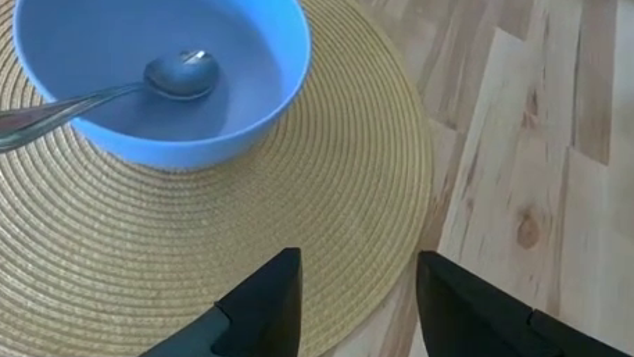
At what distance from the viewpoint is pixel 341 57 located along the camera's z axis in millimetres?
367

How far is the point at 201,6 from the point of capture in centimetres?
29.7

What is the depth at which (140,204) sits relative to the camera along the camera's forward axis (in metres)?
0.271

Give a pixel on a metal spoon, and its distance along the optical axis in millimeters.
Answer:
(74,106), 203 millimeters

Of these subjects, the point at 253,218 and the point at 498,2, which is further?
the point at 498,2

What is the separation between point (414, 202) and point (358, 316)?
0.095 m

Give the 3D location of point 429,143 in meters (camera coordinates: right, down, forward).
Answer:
(0.088, -0.027, 0.352)

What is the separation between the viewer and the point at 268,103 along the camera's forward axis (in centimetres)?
27.6

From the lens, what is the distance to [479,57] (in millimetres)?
414

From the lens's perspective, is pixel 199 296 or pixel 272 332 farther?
pixel 199 296

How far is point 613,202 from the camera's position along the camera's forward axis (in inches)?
14.78

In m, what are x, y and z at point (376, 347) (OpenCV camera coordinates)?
(0.036, 0.103, 0.269)

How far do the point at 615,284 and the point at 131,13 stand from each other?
0.396 m

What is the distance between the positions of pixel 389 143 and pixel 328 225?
3.40 inches

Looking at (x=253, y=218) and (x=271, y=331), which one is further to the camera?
(x=253, y=218)

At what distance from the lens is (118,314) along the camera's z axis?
0.788 ft

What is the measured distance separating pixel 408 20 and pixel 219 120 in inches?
8.48

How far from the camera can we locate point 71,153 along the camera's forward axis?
274mm
